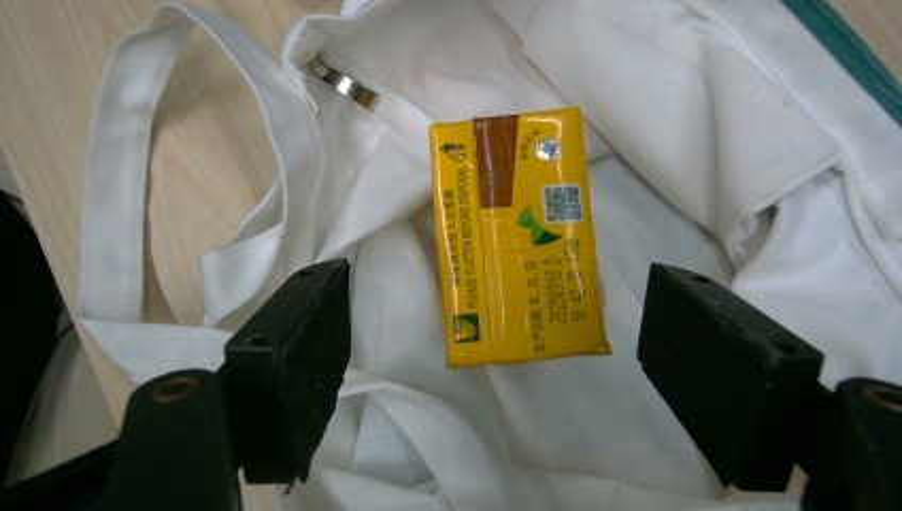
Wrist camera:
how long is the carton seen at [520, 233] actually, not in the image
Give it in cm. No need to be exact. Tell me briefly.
6 centimeters.
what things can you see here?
there's a yellow carton, a white cloth bag with straps, a metal snap or clasp, black gripper jaws and a light wood surface.
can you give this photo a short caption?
gripper over a carton on a white cloth bag
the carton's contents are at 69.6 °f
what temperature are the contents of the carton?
the contents of the carton are at 69.6 °f.
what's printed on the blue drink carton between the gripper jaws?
the carton is actually yellow, and it has a date, a qr code and a line about flattening it before disposal.
